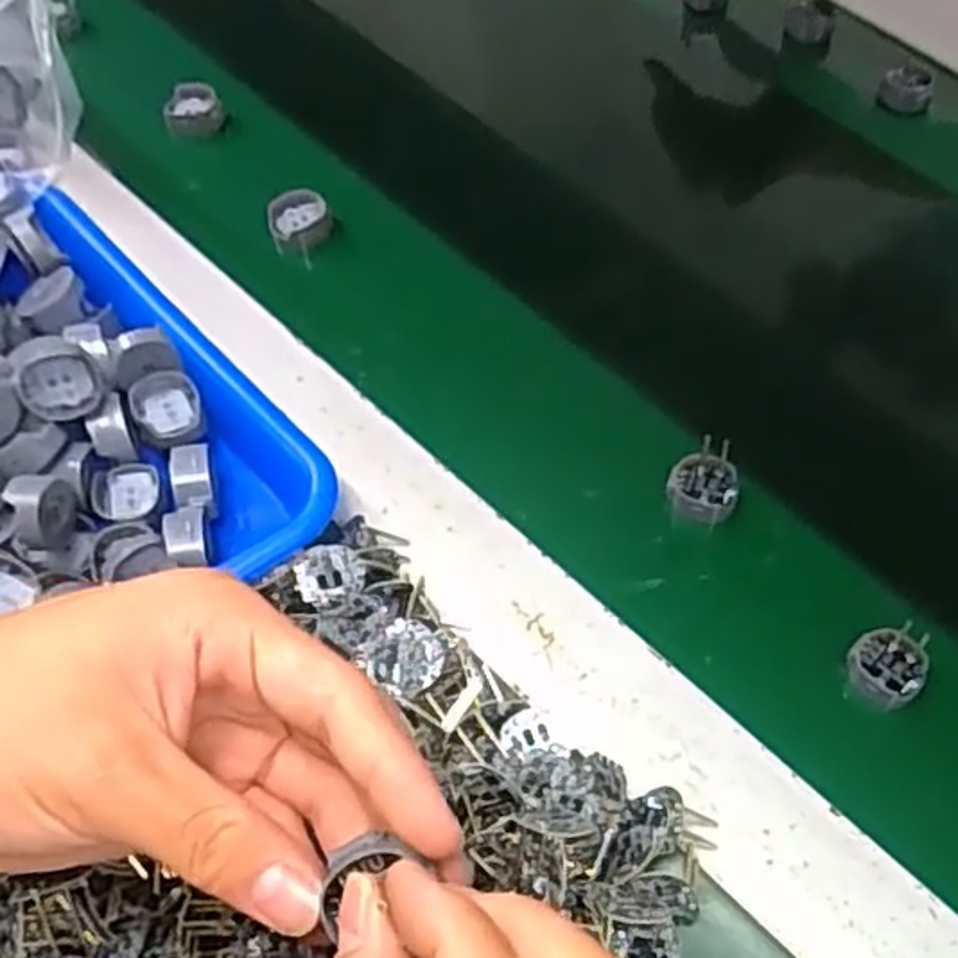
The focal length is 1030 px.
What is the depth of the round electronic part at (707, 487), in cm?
43.6
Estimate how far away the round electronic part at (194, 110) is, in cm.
55.2
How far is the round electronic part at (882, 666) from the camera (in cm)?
39.9
